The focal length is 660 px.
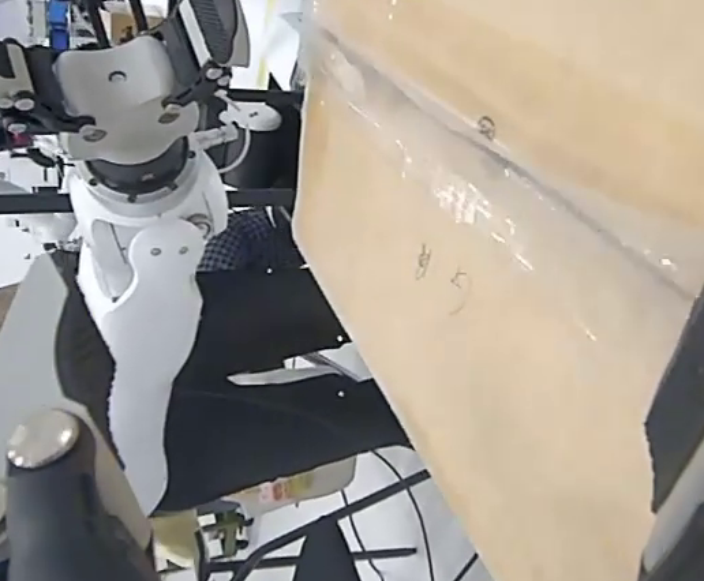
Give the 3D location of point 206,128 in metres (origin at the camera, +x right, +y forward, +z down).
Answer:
(-0.098, 0.437, -0.101)

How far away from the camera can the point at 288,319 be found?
3.296 feet

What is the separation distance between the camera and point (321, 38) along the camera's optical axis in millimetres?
285

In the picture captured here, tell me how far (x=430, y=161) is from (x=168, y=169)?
9.06 inches

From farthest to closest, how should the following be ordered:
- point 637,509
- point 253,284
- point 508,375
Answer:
point 253,284
point 508,375
point 637,509

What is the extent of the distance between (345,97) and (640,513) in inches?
7.64

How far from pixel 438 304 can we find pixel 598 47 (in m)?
0.111

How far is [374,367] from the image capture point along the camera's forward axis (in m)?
0.279

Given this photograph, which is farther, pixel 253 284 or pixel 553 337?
pixel 253 284

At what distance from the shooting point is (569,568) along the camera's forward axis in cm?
17.5

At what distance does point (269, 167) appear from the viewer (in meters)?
1.581

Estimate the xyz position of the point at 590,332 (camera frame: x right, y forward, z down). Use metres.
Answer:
(0.057, 0.158, 0.012)

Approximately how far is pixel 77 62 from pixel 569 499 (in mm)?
302

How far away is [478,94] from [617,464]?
10.4 cm

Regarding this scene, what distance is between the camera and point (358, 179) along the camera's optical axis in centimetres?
27.5

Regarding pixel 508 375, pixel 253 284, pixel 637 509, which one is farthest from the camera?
pixel 253 284

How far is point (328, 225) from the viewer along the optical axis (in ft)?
1.023

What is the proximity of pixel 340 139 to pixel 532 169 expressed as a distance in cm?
13.6

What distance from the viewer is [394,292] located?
0.256 metres

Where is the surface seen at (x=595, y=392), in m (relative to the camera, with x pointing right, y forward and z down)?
(0.057, 0.157, 0.026)

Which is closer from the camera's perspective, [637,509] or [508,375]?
[637,509]

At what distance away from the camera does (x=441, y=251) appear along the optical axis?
0.731ft
